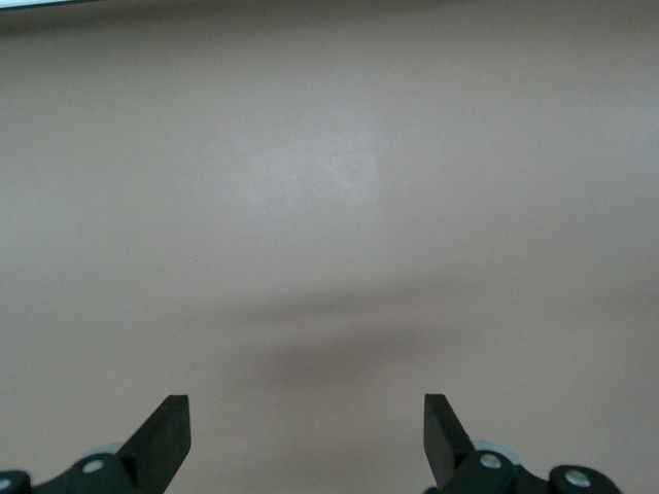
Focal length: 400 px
Question: I want to know how far the surface at <244, 42> is from the surface at <519, 83>. I need it in m. Format: JSON
Answer: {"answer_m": 0.381}

Question: I want to know how far the surface at <517, 427> is from the surface at <609, 282>. I need it in m. Format: JSON
Answer: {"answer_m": 0.248}

Question: I want to know how far the surface at <418, 417> is from the surface at <205, 100>. I need it in m. Format: JSON
Answer: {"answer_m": 0.539}

Question: What distance separates the surface at <244, 42> from the camera in m? Format: JSON
Answer: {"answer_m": 0.538}

